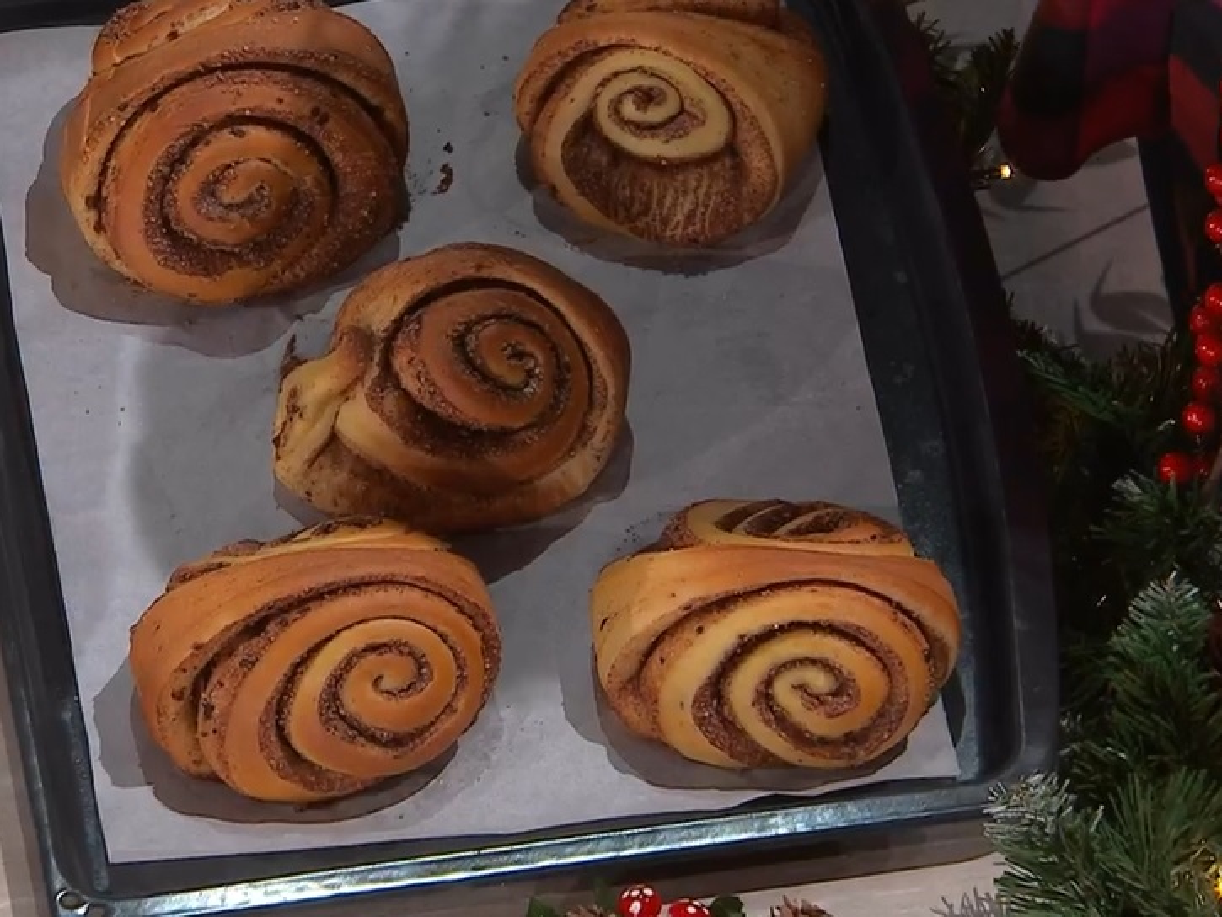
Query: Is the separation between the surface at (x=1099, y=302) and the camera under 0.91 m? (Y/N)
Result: N
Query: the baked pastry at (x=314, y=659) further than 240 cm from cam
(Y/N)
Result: N
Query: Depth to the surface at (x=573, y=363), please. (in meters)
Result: 1.062
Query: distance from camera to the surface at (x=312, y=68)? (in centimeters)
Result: 109.0
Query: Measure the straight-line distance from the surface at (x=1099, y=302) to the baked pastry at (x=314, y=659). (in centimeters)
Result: 42.5
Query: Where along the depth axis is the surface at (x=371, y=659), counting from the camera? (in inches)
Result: 39.3
